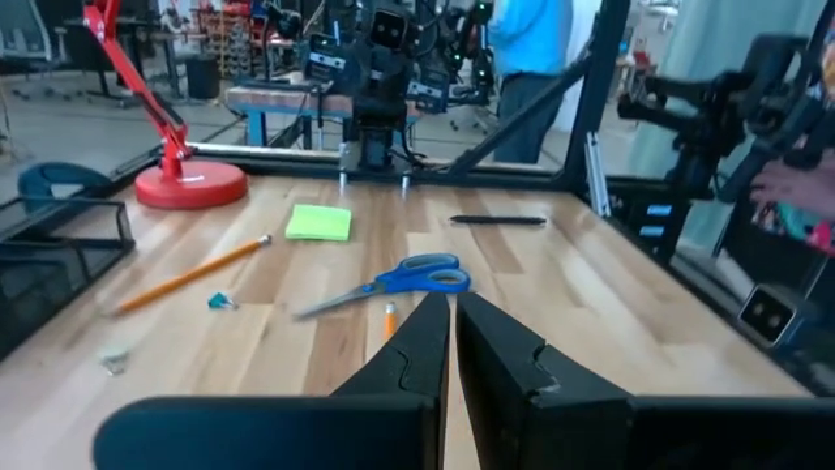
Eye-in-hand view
Prompt: How much left-right adjustment before the fingers are lined up with the scissors seen at 427,273?
Response: left 0.4cm

Prompt: 53cm forward along the gripper axis — would that still leave it short of the scissors seen at 427,273?
(a) Yes (b) No
Response: b

